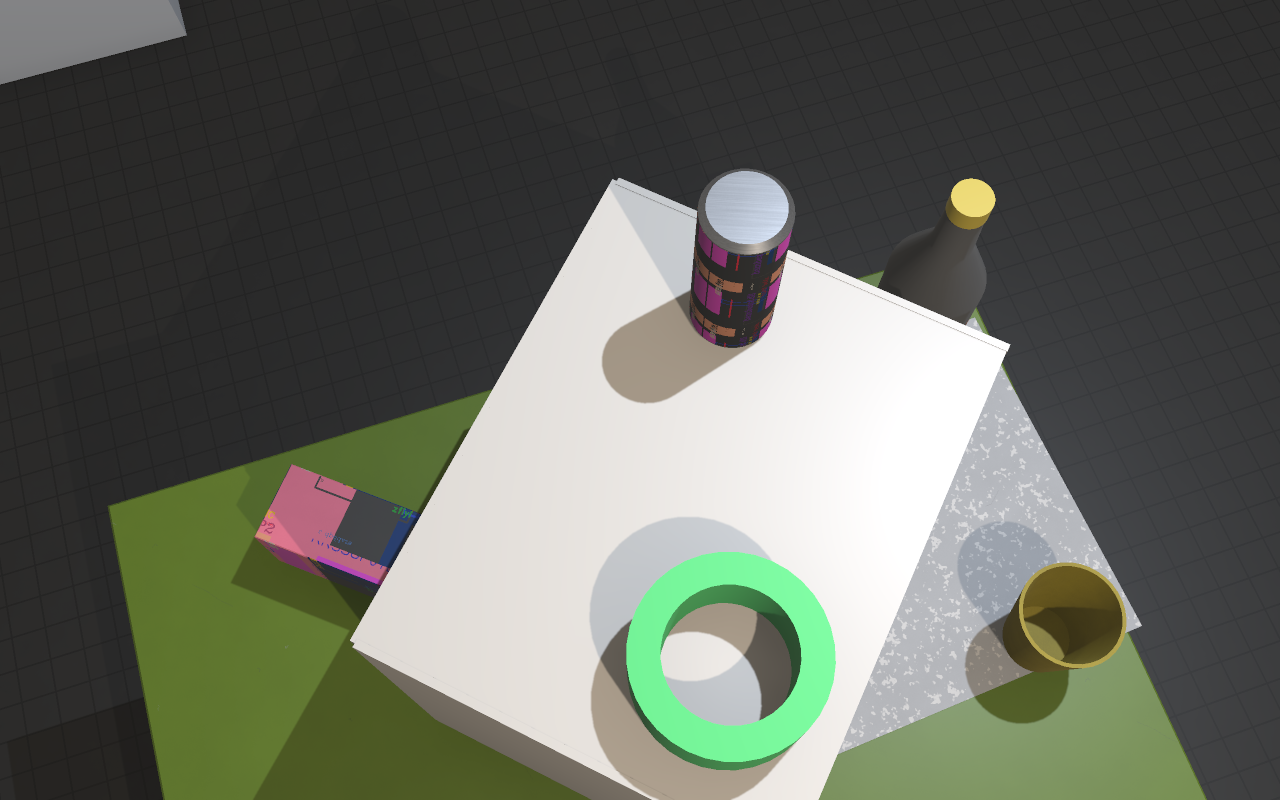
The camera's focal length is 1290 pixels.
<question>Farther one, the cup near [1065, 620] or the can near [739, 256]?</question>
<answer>cup</answer>
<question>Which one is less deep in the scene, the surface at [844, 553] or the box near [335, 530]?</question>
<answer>surface at [844, 553]</answer>
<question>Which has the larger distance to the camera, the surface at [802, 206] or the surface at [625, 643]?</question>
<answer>surface at [802, 206]</answer>
